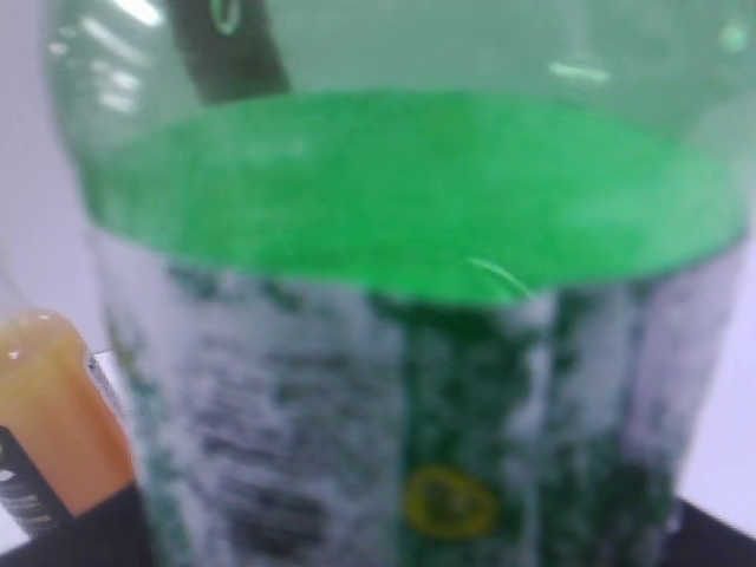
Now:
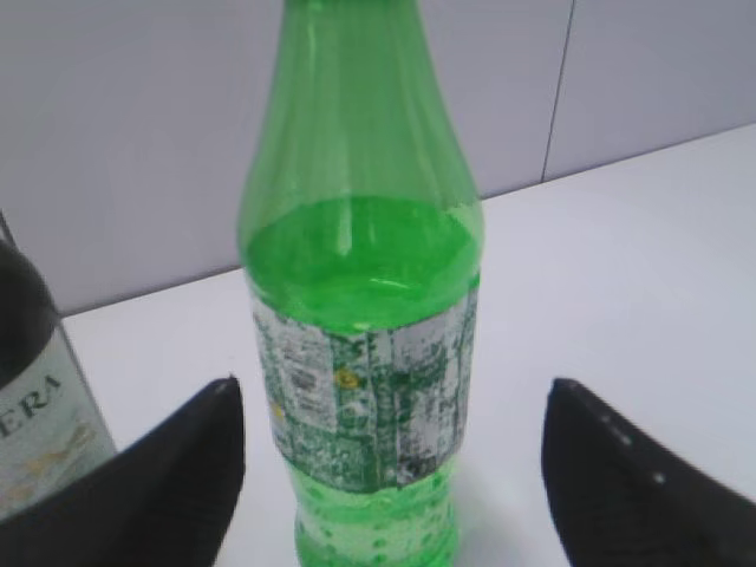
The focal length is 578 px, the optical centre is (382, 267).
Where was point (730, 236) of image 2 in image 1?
out of view
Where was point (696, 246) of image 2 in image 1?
out of view
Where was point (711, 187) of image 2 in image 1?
out of view
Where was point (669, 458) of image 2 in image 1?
on the gripper
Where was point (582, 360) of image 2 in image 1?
out of view
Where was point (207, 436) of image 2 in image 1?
on the gripper
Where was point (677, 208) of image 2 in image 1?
out of view
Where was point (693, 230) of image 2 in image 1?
out of view
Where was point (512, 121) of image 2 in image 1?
out of view
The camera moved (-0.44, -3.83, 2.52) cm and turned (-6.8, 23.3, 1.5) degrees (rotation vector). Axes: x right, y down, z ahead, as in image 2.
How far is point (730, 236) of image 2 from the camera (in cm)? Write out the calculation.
In image 1: out of view, so can't triangulate
Estimated depth ≈ 45.7 cm
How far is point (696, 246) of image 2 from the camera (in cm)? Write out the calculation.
In image 1: out of view, so can't triangulate
Estimated depth ≈ 44.3 cm
